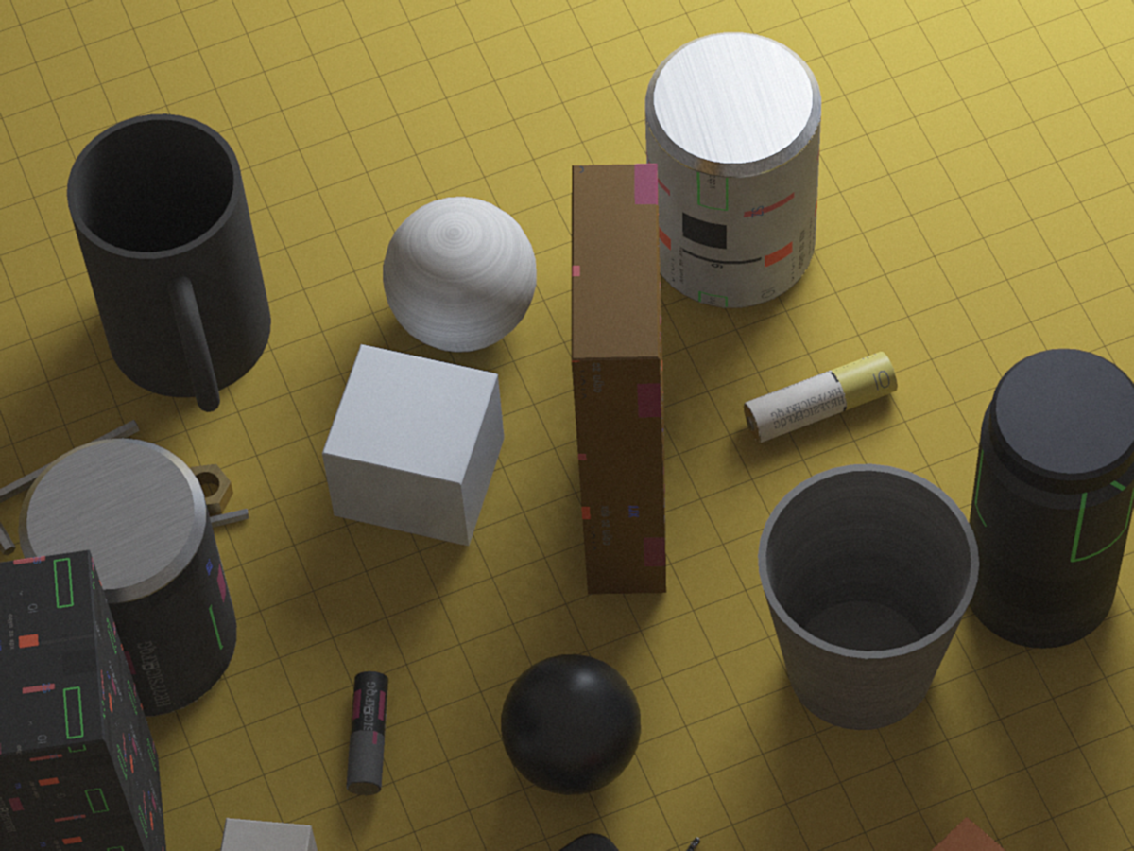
How far into the scene is the cup at (866, 589), counting from the camera? Round it. Tell me briefly. That's 1.4 metres.
Depth estimate for the block at (414, 444), please. Round it. Tell me briefly. It's about 1.4 metres away.
Determine whether the ball at (571, 724) is wider than 0.09 metres. (Y/N) N
